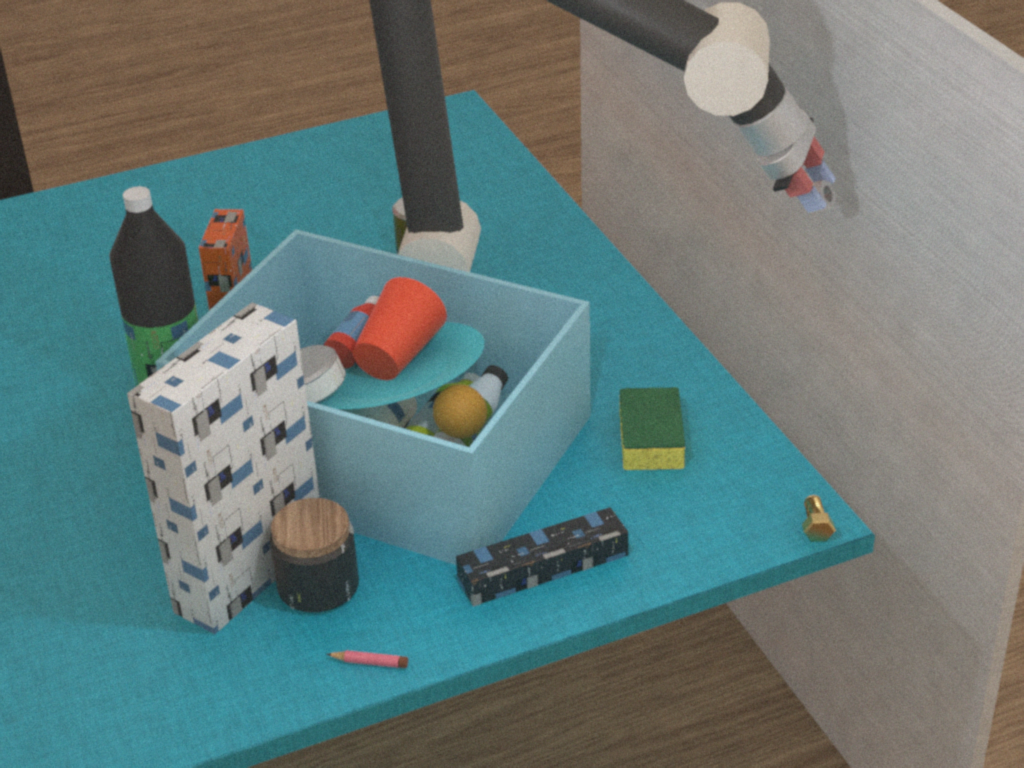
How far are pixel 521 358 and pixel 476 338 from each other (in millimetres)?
101

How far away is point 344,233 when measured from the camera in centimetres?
247.7

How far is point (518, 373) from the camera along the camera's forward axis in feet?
6.99

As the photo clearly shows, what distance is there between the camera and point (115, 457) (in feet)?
6.87

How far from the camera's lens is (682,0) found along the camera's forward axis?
1953 mm

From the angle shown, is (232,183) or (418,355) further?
(232,183)

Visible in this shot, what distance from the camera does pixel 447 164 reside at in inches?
83.30

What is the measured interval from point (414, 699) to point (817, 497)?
1.688 ft

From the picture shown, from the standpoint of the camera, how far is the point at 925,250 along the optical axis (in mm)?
2054

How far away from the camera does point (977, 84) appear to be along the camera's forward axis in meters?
1.87

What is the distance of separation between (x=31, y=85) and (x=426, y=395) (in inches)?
106.11

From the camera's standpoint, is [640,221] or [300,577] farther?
[640,221]

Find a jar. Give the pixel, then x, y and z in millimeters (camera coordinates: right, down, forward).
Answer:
(314, 555), at (-206, 179, 1822)

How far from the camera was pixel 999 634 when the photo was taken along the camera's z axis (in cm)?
214.0

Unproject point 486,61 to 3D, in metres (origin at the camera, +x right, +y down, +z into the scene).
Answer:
(-0.066, -0.834, 4.509)

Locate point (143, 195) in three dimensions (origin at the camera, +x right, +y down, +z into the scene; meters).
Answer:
(-0.417, -0.213, 1.974)

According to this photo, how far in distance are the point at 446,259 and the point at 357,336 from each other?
18.0 cm

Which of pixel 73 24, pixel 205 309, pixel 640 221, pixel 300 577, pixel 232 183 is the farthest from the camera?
pixel 73 24
